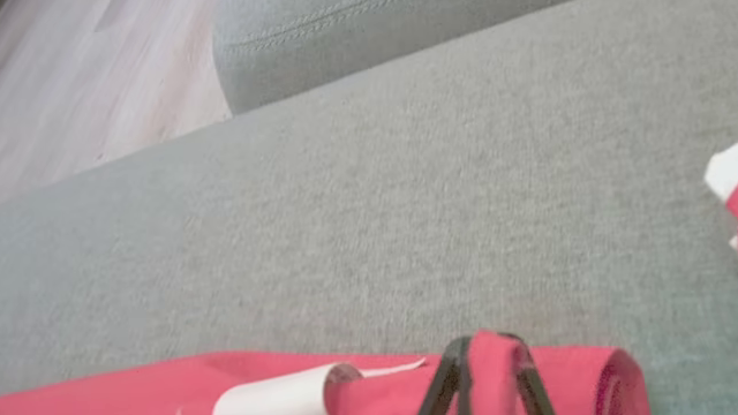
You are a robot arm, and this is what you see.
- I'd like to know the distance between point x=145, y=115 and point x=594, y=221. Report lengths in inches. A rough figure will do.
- 50 in
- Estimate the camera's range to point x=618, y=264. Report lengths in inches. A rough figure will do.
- 6 in
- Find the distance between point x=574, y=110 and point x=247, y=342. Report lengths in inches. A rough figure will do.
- 6 in
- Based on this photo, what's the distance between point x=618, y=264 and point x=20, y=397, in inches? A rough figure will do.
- 8 in
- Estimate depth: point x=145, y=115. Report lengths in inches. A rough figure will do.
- 51 in
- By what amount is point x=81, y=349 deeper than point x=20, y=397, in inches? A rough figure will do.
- 2 in
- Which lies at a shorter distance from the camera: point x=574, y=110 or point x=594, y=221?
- point x=594, y=221
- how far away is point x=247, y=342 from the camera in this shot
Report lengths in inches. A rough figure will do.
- 8 in
